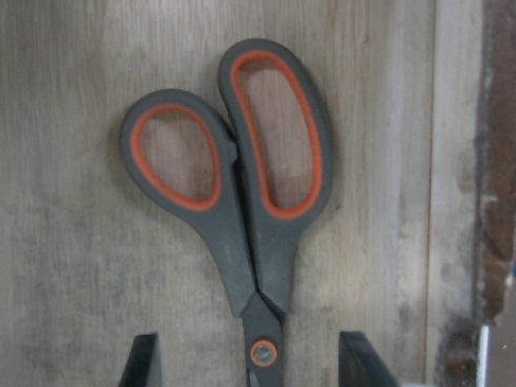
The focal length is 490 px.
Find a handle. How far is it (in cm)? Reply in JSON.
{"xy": [277, 227], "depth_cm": 18.5}
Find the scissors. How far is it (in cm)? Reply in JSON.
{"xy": [250, 235], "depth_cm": 18.7}
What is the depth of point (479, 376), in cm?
14.5
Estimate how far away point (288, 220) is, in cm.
18.5
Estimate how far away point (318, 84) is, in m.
0.187
